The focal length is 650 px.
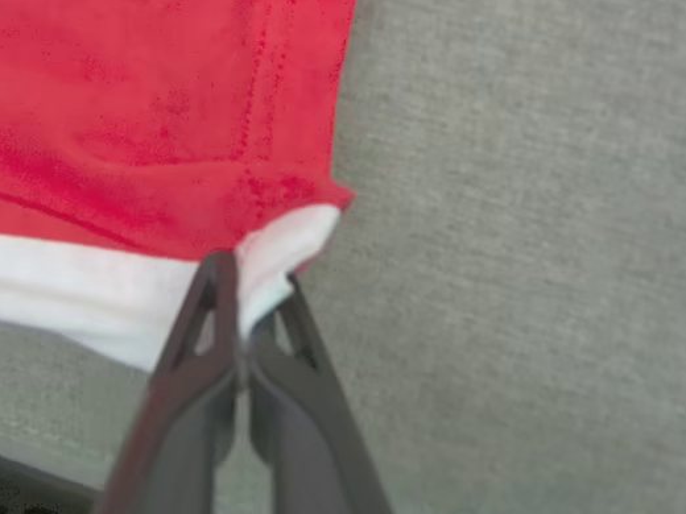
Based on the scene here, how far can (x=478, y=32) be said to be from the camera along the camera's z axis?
13.4cm

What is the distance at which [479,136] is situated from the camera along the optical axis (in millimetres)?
135

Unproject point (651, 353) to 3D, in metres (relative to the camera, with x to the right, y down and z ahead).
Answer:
(0.060, 0.019, 0.137)

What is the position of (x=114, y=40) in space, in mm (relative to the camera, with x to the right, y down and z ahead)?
(-46, -45, 125)

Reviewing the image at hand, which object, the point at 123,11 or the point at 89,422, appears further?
the point at 89,422

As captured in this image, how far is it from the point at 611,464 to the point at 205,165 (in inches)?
3.99

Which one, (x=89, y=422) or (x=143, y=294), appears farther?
(x=89, y=422)

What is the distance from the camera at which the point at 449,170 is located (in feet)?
0.443

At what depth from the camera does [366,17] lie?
13.3cm

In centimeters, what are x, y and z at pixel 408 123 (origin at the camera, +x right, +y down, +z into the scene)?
(1.3, -2.8, 13.5)

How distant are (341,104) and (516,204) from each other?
4.1 cm

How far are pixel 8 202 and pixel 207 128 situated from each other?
0.045 m

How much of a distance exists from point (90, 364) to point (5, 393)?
0.080ft

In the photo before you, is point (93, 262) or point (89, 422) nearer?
point (93, 262)

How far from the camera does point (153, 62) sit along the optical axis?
0.410 ft

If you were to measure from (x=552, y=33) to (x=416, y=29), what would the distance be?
27mm

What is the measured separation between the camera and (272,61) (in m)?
0.125

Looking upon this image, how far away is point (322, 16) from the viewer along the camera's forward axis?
0.125 m

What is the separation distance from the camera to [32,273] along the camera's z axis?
0.127m

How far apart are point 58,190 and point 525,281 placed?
0.096 meters

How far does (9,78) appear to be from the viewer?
125 mm
